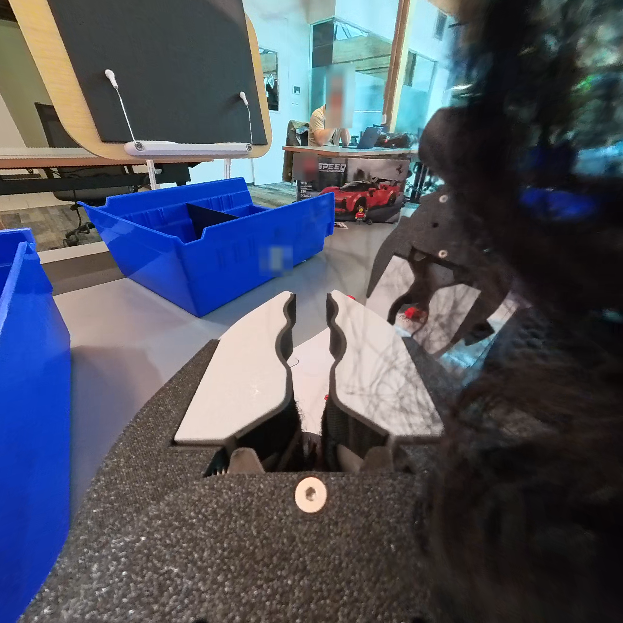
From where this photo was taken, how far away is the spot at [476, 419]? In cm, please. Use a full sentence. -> In camera coordinates, the spot at [476, 419] has a depth of 6.5 cm.
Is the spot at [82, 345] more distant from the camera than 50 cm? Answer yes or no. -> no
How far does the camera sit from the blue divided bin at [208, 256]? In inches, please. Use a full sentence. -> From the viewpoint of this photo, the blue divided bin at [208, 256] is 10.9 in away.
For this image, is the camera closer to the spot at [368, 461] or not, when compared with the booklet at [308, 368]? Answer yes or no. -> yes
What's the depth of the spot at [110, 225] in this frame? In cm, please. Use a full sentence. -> From the viewpoint of this photo, the spot at [110, 225] is 31.1 cm away.
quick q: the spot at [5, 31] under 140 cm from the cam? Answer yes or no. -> no
